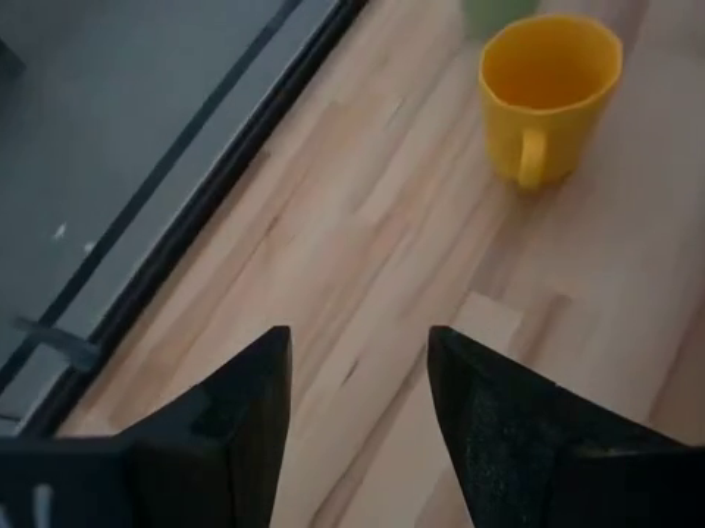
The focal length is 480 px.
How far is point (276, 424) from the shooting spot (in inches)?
3.40

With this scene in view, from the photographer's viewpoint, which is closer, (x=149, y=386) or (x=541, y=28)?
(x=541, y=28)

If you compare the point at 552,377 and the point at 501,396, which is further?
the point at 552,377

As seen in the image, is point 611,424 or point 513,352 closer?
point 611,424

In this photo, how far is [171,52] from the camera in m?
1.967

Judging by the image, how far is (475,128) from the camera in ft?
1.403

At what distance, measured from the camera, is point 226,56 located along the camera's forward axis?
1.873 m

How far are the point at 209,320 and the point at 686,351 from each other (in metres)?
0.354

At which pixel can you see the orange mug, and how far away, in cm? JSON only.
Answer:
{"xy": [548, 85], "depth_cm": 37.3}

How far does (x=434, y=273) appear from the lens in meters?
0.381

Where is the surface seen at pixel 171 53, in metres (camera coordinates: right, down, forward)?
(-0.768, -0.891, 1.963)

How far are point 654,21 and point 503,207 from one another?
224 millimetres

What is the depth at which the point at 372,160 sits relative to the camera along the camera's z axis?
0.439 m

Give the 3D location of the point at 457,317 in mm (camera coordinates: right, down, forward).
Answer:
(78, 40, 362)

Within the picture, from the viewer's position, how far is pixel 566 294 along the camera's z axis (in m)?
0.352

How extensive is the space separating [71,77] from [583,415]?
2.530 meters

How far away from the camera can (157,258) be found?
0.433 metres

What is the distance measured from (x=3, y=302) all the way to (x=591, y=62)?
195.4 cm
